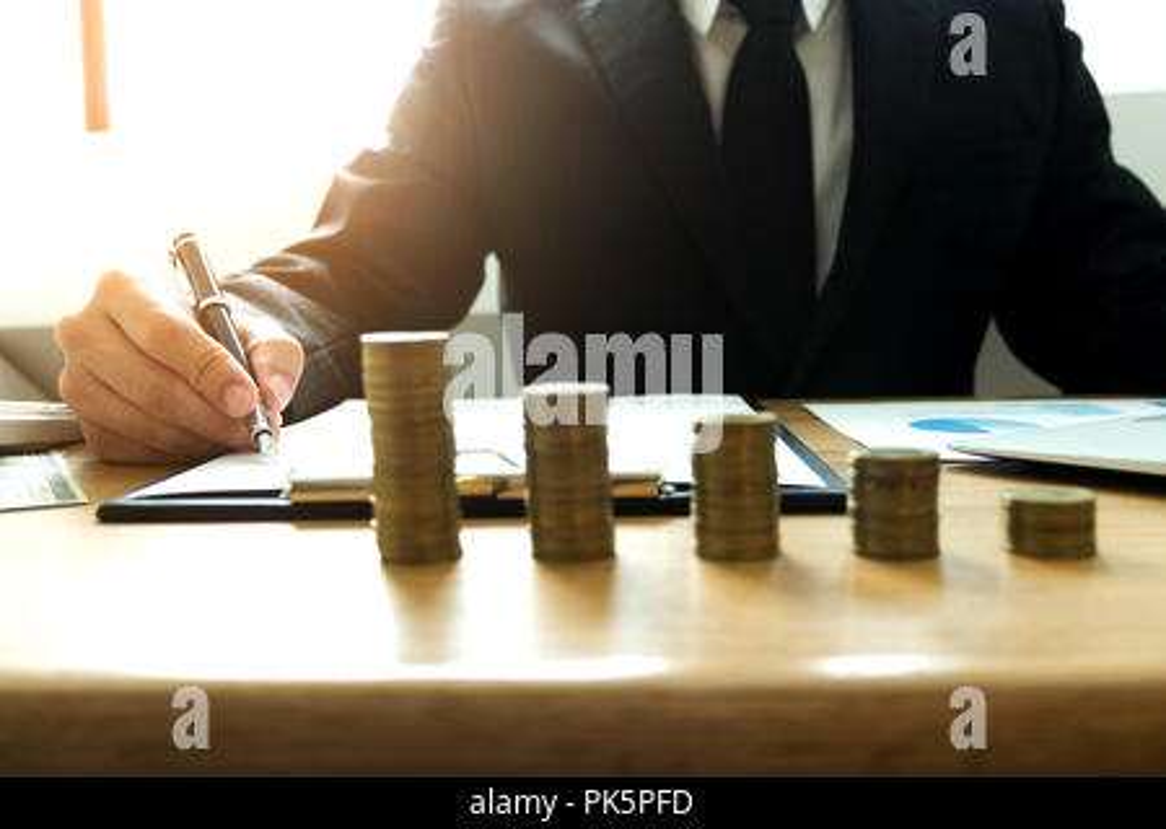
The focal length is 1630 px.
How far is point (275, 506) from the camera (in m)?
0.50
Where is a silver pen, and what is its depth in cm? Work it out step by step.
Position in the image: (218, 322)
Opposite edges: (182, 234), (273, 454)
Size in pixels = √((273 - 182)² + (454 - 234)²) = 238 px
Physical size ≈ 9.1 cm
Depth = focal length · physical size / size in pixels = 1630 · 9.1 / 238 = 62.3 cm
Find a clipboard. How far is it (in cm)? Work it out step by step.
Position in the image: (470, 501)
Opposite edges: (97, 511), (843, 490)
Size in pixels = √((843 - 97)² + (511 - 490)²) = 746 px
Physical size ≈ 22.9 cm
Depth = focal length · physical size / size in pixels = 1630 · 22.9 / 746 = 50.0 cm
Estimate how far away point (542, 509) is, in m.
0.44
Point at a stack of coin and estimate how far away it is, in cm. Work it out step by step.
Position in the image: (410, 446)
Opposite edges: (400, 335), (421, 560)
Size in pixels = √((421 - 400)² + (560 - 335)²) = 226 px
Physical size ≈ 6.2 cm
Depth = focal length · physical size / size in pixels = 1630 · 6.2 / 226 = 44.7 cm
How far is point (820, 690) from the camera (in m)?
0.37
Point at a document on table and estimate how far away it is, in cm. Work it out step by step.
Position in the image: (475, 444)
Opposite edges: (138, 496), (791, 449)
Size in pixels = √((791 - 138)² + (496 - 449)²) = 655 px
Physical size ≈ 22.9 cm
Depth = focal length · physical size / size in pixels = 1630 · 22.9 / 655 = 57.0 cm
